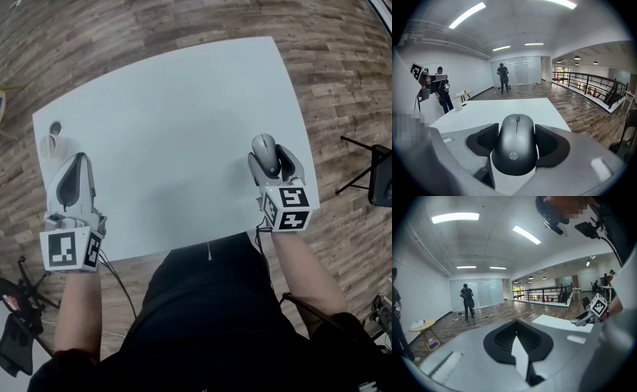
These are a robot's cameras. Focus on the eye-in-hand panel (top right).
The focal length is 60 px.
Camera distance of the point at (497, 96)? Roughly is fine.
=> Around 270cm.
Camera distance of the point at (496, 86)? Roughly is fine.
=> Around 482cm.
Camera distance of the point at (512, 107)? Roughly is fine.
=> Around 35cm.
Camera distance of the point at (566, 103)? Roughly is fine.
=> Around 141cm.
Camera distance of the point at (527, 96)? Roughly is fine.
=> Around 230cm.
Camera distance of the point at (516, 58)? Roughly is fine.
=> Around 377cm.
